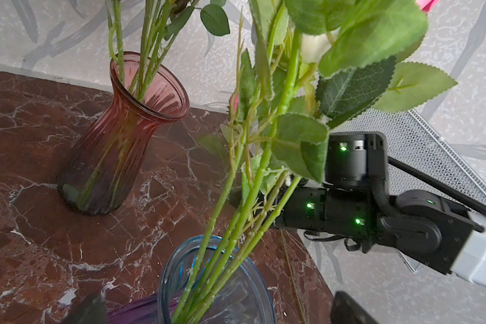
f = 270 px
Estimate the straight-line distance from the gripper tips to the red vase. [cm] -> About 31.5 centimeters
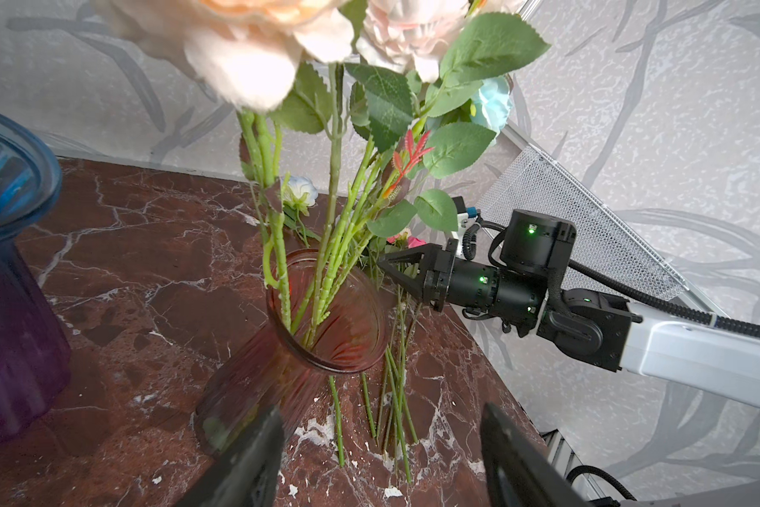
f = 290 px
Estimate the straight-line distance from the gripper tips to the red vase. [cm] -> About 15.1 centimeters
